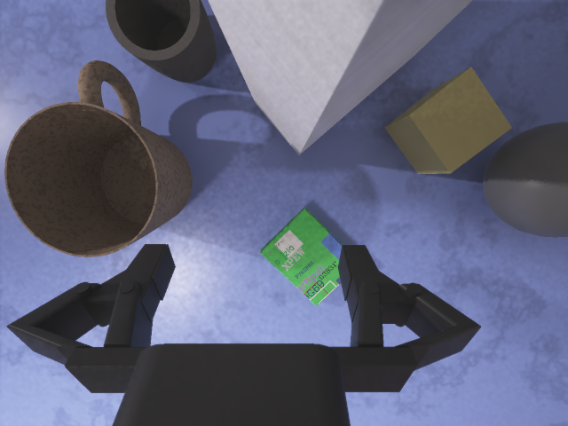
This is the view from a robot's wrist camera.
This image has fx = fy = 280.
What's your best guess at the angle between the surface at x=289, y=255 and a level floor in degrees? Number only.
0
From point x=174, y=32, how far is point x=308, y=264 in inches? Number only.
7.1
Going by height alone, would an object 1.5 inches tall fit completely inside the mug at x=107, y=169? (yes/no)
Yes
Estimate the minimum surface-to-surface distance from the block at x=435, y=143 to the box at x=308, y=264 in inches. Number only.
2.9
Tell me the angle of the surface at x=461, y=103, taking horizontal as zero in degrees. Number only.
0
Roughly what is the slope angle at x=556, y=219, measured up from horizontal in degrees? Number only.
50
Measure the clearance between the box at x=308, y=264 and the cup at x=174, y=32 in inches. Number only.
4.4
